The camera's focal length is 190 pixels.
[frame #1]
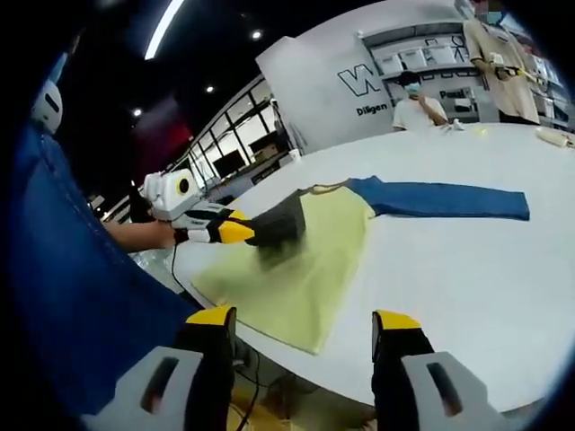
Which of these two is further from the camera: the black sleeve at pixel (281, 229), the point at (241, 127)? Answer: point at (241, 127)
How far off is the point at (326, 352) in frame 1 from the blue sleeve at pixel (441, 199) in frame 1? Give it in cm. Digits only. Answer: 30.6
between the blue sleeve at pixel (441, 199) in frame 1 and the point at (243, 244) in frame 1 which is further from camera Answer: point at (243, 244) in frame 1
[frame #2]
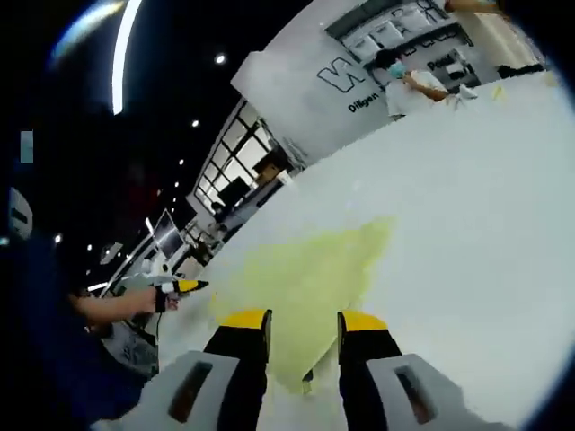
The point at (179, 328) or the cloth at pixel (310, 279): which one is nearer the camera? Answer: cloth at pixel (310, 279)
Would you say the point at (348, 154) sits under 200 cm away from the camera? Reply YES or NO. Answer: YES
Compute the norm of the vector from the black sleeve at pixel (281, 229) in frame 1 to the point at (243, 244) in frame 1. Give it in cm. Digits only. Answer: 22.3
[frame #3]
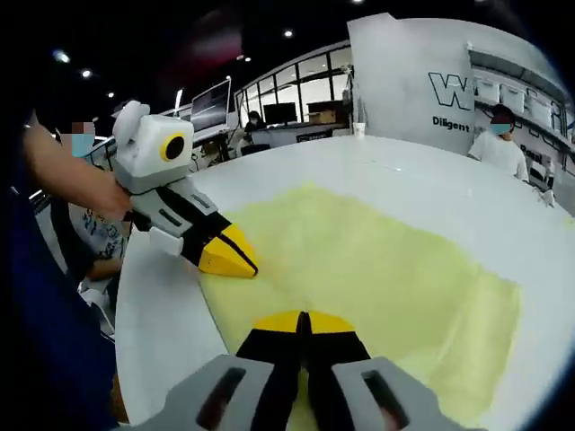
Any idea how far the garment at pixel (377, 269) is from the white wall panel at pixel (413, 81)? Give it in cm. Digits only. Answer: 280.9
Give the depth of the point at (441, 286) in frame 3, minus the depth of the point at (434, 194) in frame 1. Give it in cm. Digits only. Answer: -16.5
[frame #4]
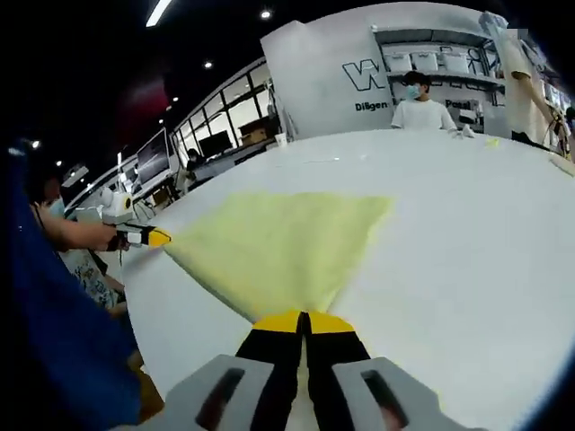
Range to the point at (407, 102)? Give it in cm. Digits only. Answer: 122.6
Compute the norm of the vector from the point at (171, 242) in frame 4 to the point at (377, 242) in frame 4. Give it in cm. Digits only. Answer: 37.6
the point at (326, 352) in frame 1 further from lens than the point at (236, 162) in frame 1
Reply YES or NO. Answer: NO
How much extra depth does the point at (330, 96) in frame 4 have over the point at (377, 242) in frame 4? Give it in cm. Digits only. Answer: 209.9
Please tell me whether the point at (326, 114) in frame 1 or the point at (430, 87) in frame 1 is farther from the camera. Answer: point at (326, 114) in frame 1
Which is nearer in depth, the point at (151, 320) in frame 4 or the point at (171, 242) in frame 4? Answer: point at (151, 320) in frame 4
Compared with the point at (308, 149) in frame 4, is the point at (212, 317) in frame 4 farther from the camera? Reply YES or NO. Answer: NO
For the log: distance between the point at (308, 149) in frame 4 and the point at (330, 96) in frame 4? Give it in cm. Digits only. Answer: 220.0
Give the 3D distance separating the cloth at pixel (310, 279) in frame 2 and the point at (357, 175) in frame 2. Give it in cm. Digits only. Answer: 32.8
